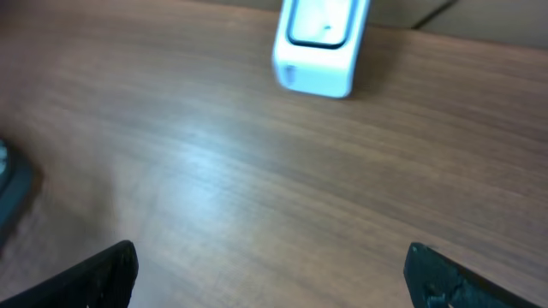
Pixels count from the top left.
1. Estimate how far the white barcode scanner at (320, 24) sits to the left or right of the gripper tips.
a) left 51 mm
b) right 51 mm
b
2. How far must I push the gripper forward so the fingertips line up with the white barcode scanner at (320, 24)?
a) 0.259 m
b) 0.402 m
a
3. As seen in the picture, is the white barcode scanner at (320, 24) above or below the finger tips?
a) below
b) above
b
